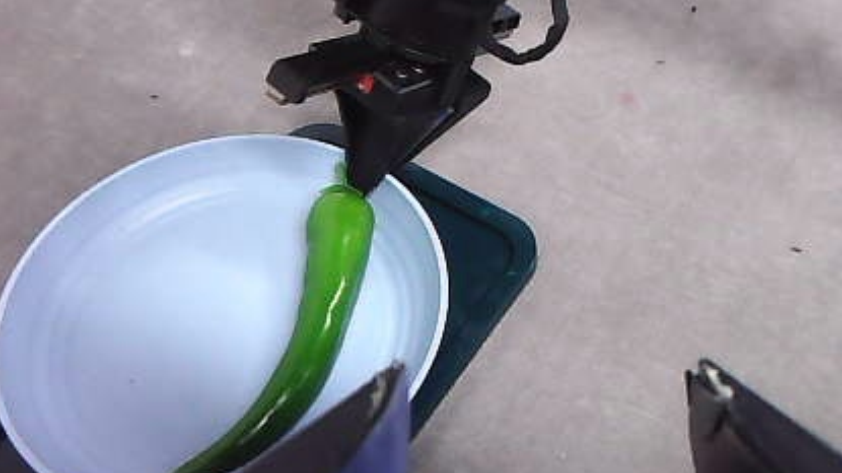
Q1. Splitting the image down the middle, would the right piece hold less or more of the plate near (153,309) than the left piece?
A1. less

Q2. Is it false that the plate near (153,309) sits left of the photo's centre?
A2. no

